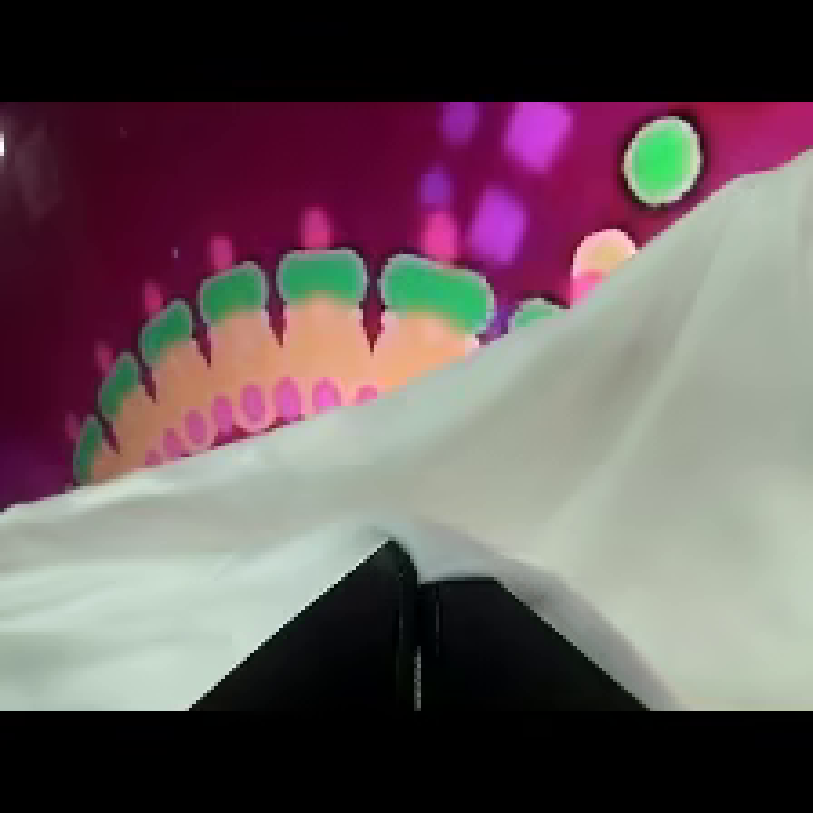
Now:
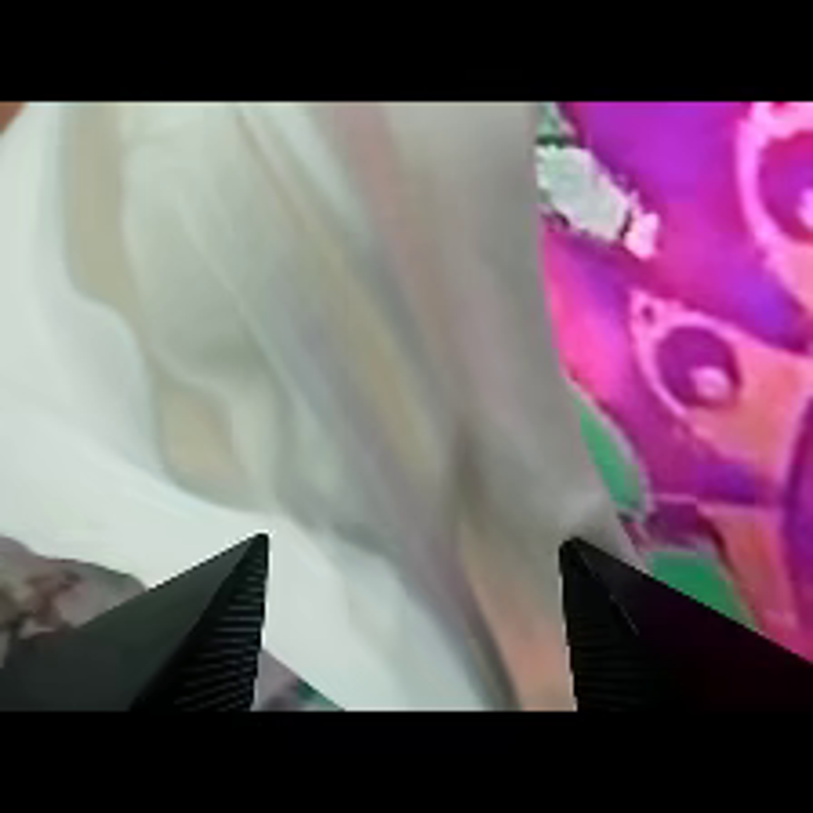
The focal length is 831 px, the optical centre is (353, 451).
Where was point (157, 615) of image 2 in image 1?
on the gripper
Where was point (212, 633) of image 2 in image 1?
on the gripper
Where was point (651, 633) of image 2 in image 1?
on the gripper
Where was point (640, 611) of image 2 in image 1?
on the gripper
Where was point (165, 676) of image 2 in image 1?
on the gripper
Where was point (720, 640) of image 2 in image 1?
on the gripper
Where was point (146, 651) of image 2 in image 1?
on the gripper
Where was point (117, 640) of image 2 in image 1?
on the gripper
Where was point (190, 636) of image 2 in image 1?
on the gripper
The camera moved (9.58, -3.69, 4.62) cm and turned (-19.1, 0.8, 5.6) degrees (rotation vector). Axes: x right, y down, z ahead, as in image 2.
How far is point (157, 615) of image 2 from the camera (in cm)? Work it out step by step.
In image 1: it moves with the camera, so can't triangulate
Depth by eye: about 13.3 cm
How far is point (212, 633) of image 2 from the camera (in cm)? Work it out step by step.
In image 1: it moves with the camera, so can't triangulate
Depth by eye: about 14.1 cm
